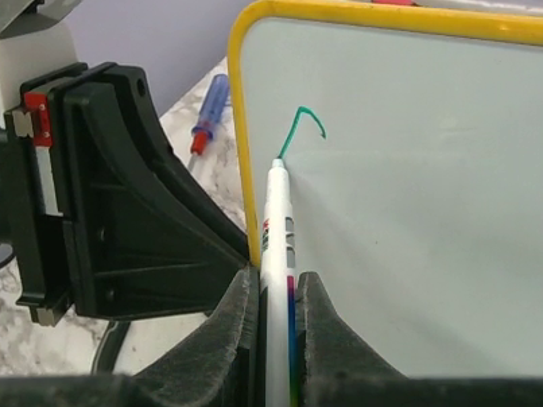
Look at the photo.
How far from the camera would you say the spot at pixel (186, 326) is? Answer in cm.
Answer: 44.0 centimetres
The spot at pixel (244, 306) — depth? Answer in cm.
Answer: 11.9 centimetres
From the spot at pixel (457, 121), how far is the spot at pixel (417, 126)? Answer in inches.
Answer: 0.5 inches
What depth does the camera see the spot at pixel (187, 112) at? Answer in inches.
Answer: 24.8 inches
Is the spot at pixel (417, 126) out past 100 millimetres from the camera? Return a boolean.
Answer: true
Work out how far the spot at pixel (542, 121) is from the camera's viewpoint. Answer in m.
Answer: 0.123 metres
